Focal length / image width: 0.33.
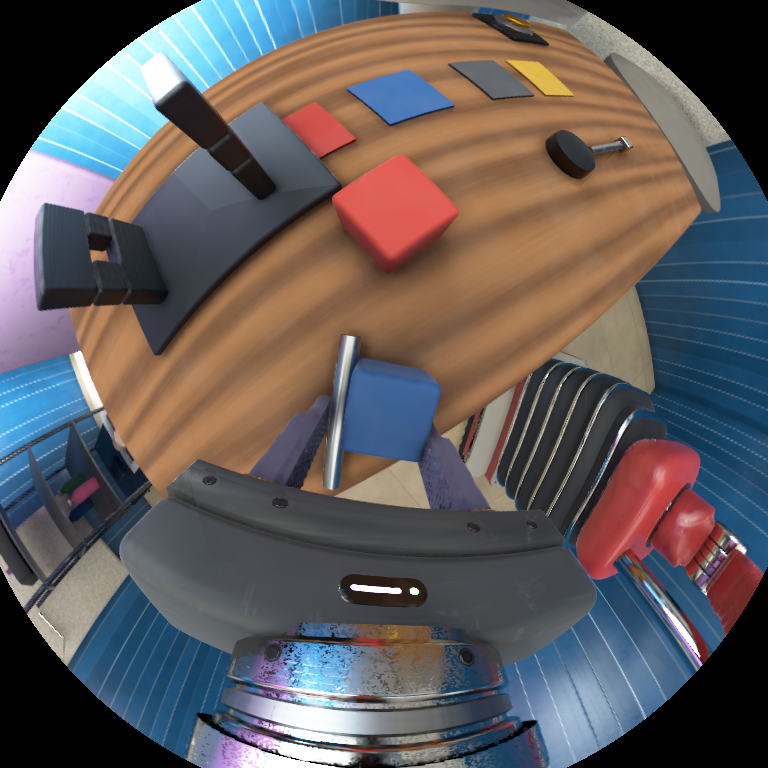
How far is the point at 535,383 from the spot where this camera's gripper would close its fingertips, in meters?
0.745

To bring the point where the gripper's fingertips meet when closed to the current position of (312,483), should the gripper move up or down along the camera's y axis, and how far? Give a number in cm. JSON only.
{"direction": "down", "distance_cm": 6.6}

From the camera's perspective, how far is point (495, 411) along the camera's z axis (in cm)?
90.2

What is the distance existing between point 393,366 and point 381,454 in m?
0.062

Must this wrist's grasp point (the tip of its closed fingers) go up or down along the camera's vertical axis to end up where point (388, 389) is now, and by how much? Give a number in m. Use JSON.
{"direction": "up", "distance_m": 0.025}

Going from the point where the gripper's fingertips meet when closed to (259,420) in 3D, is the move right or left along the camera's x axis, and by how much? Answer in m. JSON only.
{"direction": "left", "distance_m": 0.100}

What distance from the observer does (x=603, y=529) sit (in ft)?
1.020

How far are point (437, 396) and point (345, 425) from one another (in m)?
0.058

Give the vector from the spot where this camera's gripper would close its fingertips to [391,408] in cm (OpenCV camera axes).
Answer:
(1.4, -1.3, -5.6)

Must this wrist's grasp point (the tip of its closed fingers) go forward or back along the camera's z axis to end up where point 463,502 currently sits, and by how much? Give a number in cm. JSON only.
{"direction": "back", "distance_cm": 11.0}

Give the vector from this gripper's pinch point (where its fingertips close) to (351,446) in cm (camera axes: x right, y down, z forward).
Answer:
(-1.1, 1.1, -5.1)

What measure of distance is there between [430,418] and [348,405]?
5.0 centimetres

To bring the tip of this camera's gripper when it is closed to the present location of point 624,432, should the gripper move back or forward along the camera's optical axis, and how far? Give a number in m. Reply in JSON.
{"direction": "forward", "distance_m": 0.169}

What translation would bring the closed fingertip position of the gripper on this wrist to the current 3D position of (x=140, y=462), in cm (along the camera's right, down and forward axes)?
(-31.2, 7.6, 1.1)

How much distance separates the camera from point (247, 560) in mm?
41

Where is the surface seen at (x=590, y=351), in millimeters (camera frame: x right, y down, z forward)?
(1061, -167, 1011)

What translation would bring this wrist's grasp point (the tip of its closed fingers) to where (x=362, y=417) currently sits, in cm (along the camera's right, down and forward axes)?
(-0.3, -0.8, -5.5)

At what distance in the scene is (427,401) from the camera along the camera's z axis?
149mm

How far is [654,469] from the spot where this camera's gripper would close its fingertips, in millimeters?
496

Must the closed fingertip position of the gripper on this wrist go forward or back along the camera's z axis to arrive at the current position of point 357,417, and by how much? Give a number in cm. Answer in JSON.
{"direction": "back", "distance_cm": 5.6}
